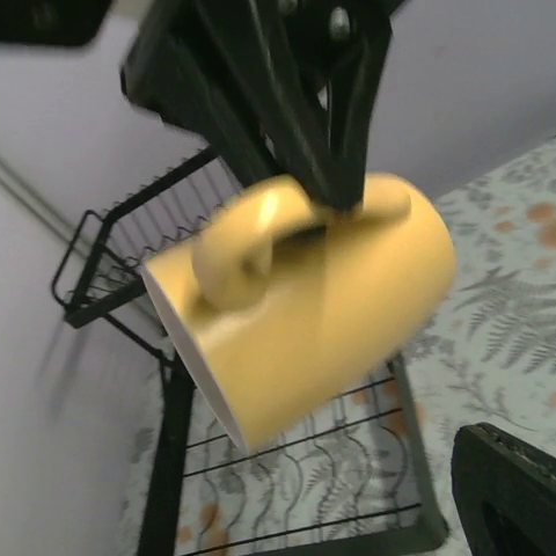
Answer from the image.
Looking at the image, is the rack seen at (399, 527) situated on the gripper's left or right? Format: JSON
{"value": "right"}

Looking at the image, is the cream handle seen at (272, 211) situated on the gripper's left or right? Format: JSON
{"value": "right"}

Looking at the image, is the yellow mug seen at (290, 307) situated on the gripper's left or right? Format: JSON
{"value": "right"}

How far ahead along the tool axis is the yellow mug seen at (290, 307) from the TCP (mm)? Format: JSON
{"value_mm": 66}

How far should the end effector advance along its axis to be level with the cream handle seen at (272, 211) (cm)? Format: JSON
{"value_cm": 5.2}

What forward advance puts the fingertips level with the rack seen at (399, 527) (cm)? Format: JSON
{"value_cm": 20.3}

